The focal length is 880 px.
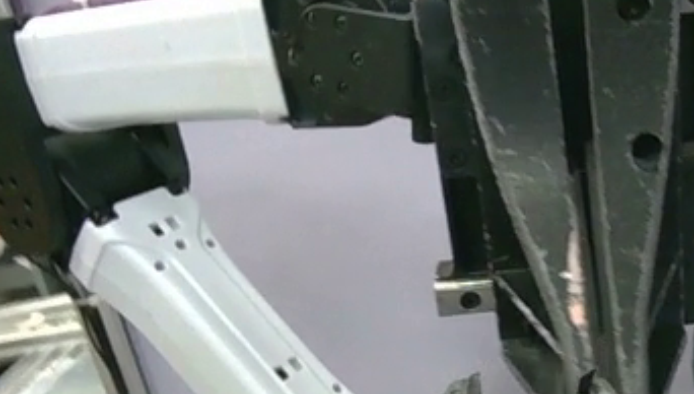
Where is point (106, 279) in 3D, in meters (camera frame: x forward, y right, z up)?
(0.501, -0.124, -0.045)

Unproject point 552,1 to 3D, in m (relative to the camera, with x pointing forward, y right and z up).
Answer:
(0.204, 0.048, 0.045)

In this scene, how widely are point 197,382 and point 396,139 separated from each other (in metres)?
0.319

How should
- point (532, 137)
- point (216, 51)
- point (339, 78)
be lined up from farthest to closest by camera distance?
point (216, 51) → point (339, 78) → point (532, 137)

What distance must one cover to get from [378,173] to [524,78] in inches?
21.96

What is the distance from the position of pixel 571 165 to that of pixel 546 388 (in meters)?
0.057

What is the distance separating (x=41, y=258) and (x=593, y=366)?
1.311ft

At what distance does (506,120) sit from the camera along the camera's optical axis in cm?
19.9

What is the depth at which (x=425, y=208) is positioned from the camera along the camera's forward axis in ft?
2.483

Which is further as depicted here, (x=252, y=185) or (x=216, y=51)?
(x=252, y=185)

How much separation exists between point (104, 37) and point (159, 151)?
0.096m

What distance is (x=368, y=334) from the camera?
79.6 cm

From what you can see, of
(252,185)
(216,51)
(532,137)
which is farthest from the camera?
(252,185)

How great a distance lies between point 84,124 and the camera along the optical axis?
0.482 metres

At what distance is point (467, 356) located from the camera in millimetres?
785

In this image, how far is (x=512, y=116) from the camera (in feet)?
0.652

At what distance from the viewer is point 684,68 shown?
0.216m

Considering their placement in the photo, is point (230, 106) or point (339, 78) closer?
point (339, 78)

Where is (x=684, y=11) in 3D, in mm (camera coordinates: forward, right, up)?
(206, 82, 46)

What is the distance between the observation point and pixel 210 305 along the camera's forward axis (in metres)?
0.490

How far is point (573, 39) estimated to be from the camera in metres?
0.202

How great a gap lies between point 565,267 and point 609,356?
0.072 ft
